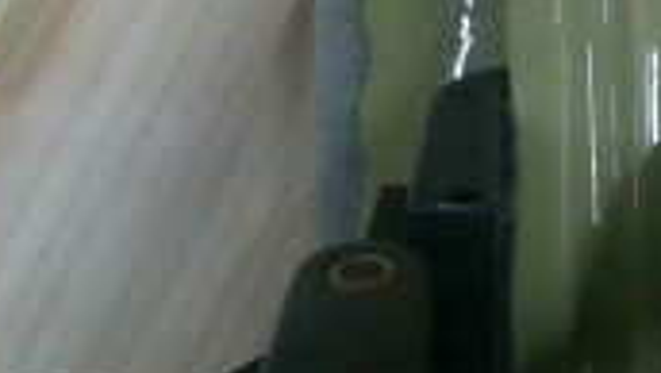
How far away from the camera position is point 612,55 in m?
0.087

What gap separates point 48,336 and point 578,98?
114 mm

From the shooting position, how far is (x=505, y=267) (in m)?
0.079

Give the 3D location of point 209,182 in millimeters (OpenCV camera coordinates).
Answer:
(-20, -1, 157)

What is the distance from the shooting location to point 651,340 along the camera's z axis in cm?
8.8

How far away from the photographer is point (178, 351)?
6.32 inches

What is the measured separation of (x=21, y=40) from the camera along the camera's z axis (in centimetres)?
16.2

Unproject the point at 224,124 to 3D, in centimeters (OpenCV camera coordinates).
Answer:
(-1.8, -1.1, 15.6)

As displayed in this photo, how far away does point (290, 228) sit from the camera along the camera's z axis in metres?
0.155

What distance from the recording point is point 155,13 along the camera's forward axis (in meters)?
0.158

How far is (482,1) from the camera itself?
10.2 cm

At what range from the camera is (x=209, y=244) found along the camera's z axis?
0.519 feet

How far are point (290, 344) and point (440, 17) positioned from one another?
0.181 ft

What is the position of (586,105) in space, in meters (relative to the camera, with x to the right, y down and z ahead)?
(0.028, -0.009, 0.088)

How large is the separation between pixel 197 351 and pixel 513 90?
0.296 ft

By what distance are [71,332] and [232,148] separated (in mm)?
44

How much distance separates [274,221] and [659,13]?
0.281ft
